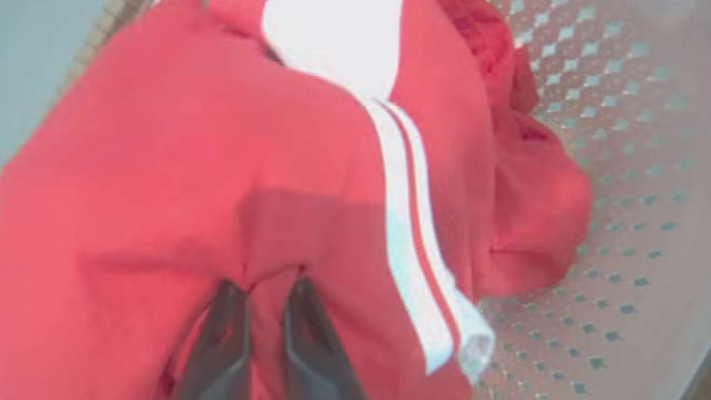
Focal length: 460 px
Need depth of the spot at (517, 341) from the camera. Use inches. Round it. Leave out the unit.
10
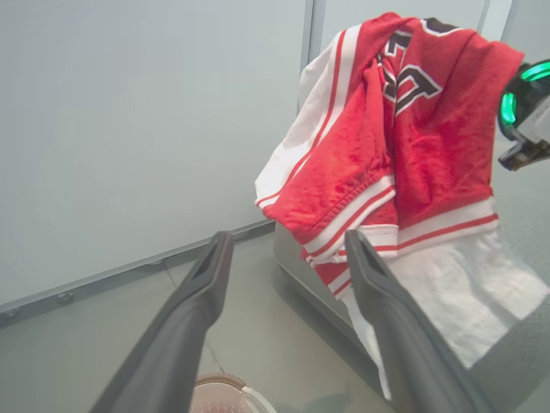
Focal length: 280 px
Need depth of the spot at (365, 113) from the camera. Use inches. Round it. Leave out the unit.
7
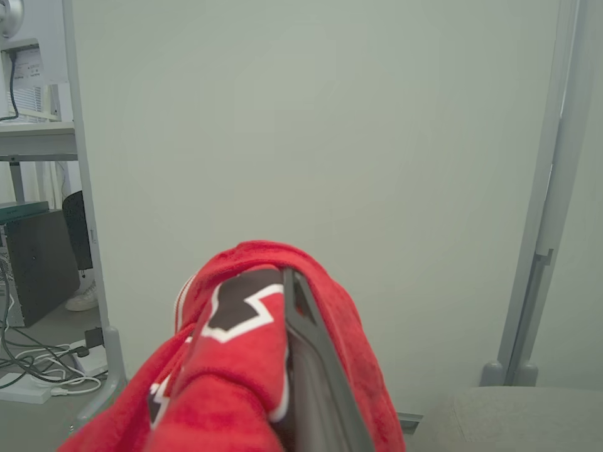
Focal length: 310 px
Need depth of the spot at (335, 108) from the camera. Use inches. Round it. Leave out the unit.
24
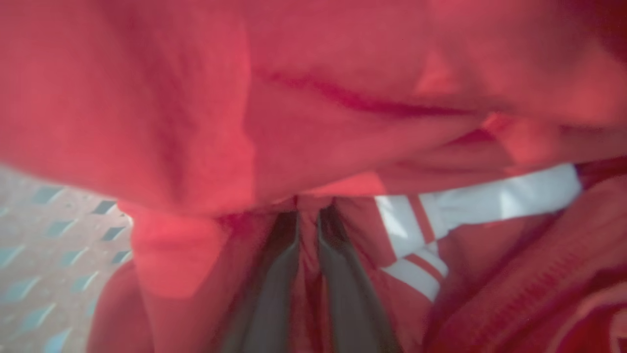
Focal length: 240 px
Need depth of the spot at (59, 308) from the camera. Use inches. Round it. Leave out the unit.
7
